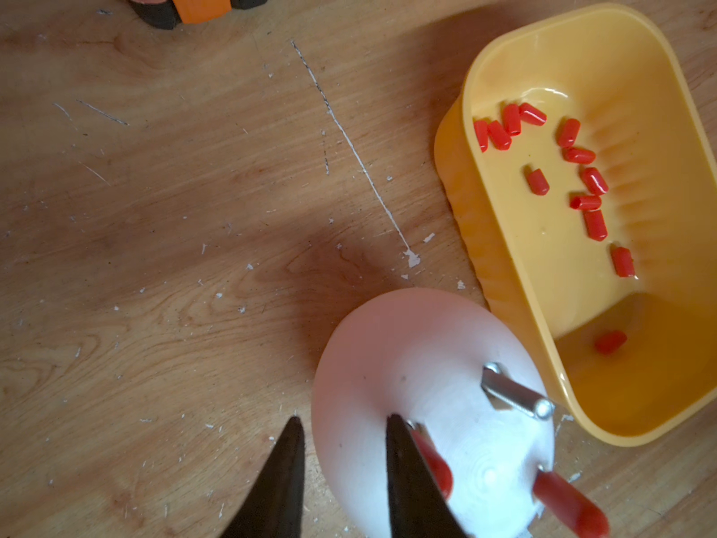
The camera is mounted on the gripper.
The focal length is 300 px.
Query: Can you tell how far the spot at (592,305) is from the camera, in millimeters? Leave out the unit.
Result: 265
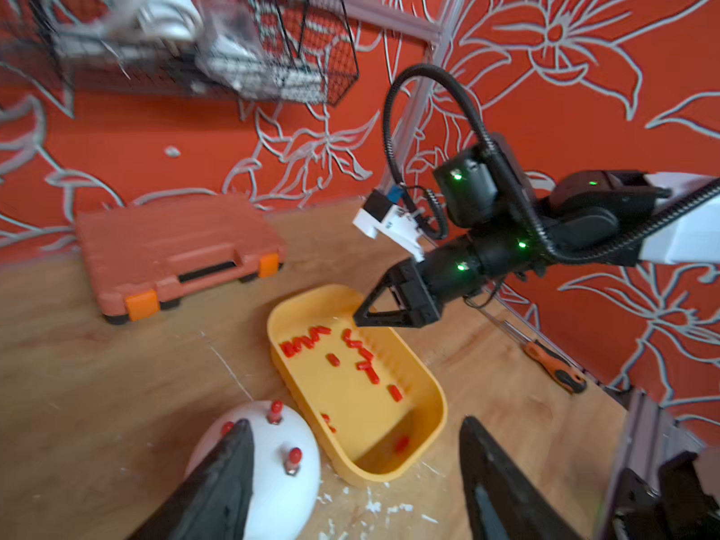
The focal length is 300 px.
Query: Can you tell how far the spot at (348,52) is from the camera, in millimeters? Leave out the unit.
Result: 584
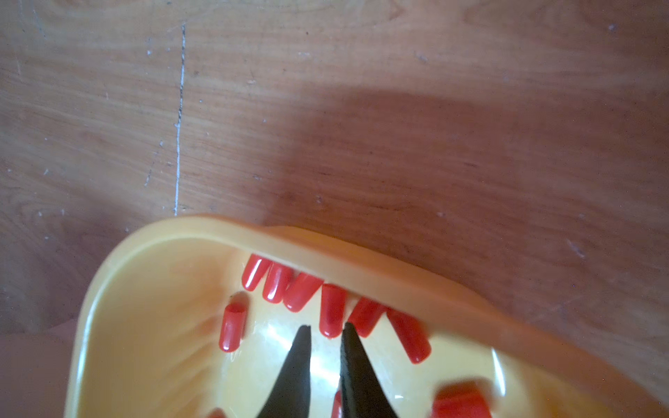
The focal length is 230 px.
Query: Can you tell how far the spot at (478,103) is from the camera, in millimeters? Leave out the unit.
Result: 100
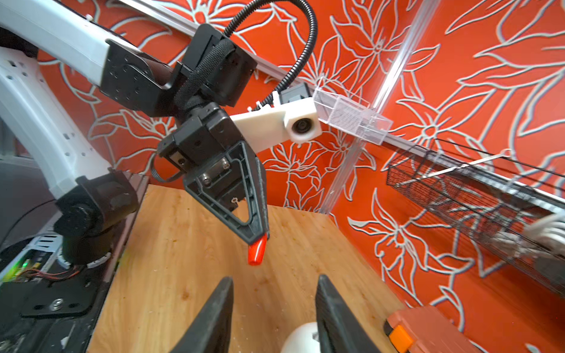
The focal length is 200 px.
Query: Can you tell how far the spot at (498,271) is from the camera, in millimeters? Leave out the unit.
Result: 497
